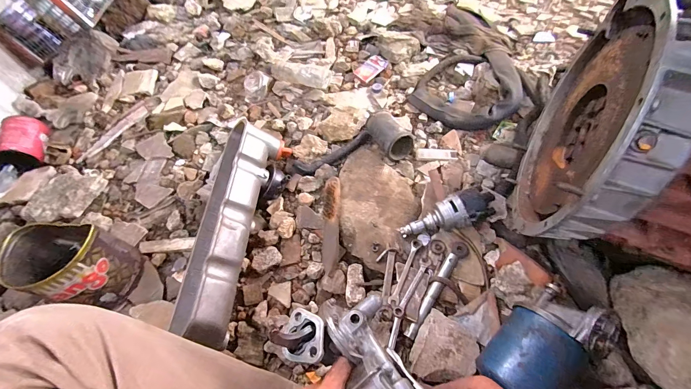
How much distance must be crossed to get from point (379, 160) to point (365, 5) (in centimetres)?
75.0

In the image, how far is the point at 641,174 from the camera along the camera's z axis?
34.0 cm

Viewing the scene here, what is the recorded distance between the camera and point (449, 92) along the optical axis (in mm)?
889

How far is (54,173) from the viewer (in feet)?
2.829

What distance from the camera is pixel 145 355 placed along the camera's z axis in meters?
0.311

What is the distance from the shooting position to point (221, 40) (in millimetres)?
1144

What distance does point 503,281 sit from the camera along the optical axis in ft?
1.913

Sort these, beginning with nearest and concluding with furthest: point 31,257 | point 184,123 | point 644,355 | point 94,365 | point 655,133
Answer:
point 94,365
point 655,133
point 644,355
point 31,257
point 184,123

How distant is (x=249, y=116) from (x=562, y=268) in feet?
2.786

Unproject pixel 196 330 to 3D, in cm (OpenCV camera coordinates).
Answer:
(-24.0, 21.9, 50.0)

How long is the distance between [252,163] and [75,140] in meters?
0.667

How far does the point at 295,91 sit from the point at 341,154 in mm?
310

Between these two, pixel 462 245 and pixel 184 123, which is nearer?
pixel 462 245

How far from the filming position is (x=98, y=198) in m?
0.791

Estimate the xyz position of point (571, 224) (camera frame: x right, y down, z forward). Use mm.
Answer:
(301, 40, 414)

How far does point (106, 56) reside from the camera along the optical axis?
1096 millimetres

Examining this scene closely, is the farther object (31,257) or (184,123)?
(184,123)

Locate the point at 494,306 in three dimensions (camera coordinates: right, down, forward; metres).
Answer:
(0.274, 0.205, 0.570)

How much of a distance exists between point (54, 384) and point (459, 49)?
1082 mm

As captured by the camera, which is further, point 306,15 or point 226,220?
point 306,15

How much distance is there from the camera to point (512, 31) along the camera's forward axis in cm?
100.2

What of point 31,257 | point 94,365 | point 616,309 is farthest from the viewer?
point 31,257

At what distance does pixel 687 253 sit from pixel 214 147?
3.172ft
